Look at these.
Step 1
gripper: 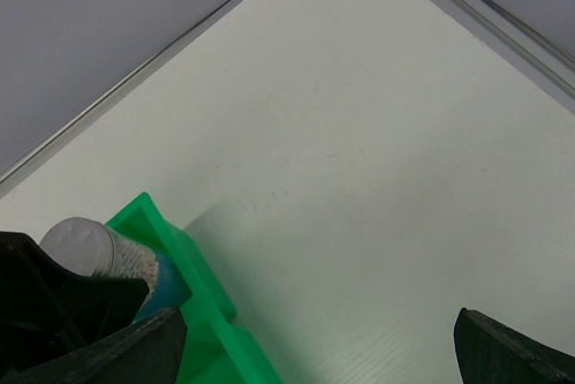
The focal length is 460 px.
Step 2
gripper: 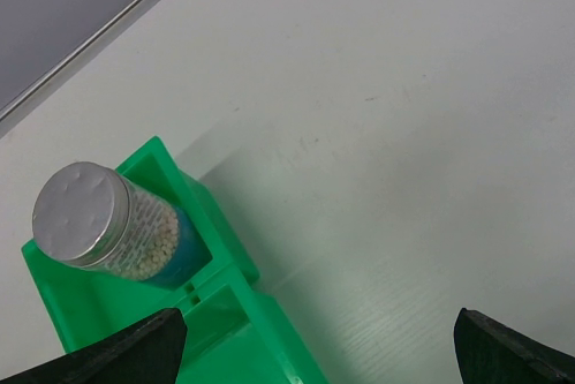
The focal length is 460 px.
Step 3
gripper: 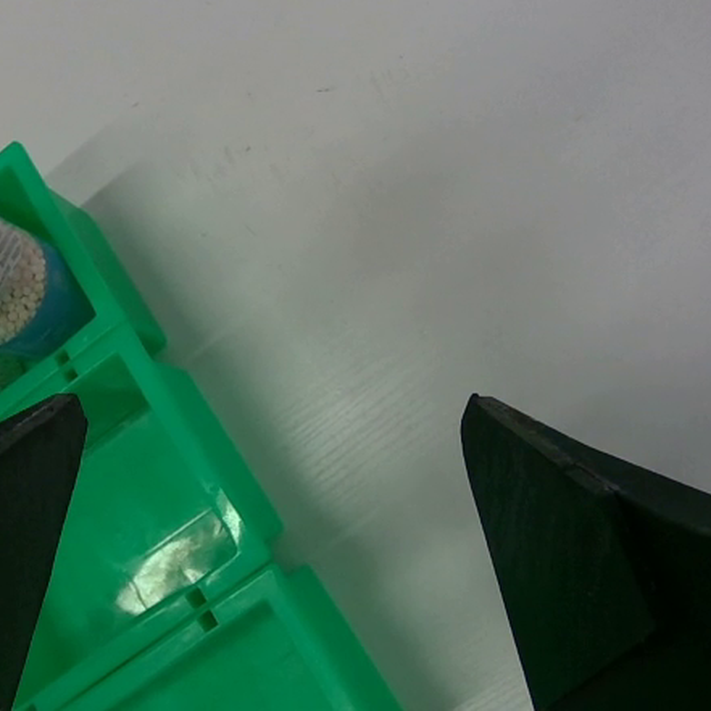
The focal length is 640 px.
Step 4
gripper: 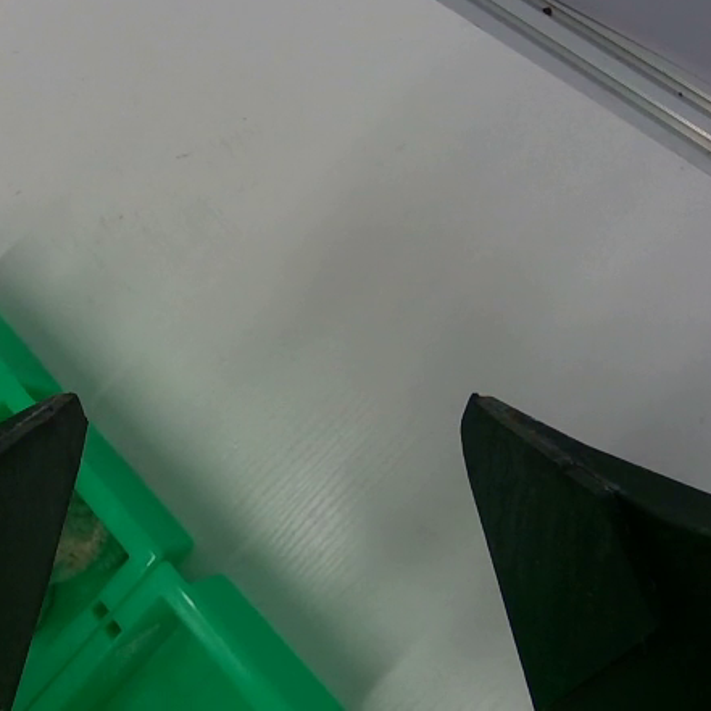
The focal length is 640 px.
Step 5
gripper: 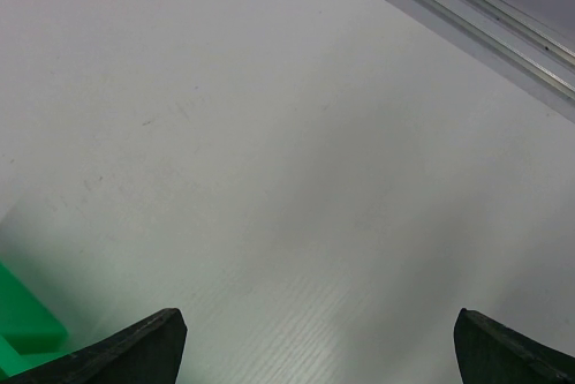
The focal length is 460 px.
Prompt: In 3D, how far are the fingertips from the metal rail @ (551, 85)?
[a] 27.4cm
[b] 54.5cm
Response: a

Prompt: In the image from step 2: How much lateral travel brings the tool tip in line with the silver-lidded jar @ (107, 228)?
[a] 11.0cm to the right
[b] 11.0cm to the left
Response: b

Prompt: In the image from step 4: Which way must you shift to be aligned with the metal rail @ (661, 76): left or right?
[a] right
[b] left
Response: a

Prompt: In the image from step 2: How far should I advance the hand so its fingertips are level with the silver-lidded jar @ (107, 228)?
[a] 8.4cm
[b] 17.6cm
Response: a

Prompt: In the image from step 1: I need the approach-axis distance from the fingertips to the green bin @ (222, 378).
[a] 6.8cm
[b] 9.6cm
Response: b

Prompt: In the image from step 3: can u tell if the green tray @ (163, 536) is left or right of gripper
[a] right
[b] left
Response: b

